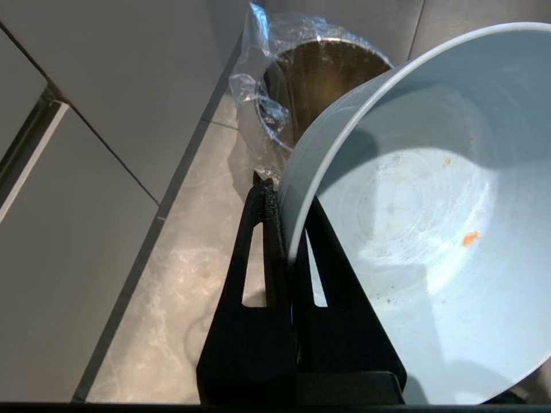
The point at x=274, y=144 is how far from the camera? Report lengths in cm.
about 48.4 centimetres
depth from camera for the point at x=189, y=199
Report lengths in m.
about 0.773 metres
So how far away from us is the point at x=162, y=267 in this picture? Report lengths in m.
about 0.716 metres
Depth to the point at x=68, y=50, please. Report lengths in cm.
about 33.4 centimetres
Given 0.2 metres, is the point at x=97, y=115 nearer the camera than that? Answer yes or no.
no
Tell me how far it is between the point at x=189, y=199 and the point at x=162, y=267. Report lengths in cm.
about 15.2 centimetres
